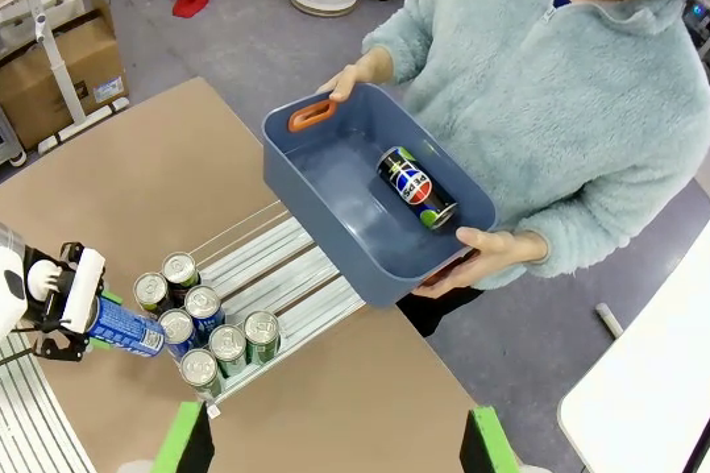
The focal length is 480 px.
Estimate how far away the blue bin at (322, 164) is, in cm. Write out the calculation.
True size ~ 30.2 cm
Edges: (303, 100), (441, 267)
Size in pixels = sqrt((441 - 303)**2 + (267 - 100)**2) = 217 px
Depth = focal length * true size / size in pixels = 480 * 30.2 / 217 = 66.8 cm
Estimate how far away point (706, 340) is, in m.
0.919
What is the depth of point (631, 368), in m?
0.869
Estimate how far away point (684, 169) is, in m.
0.491
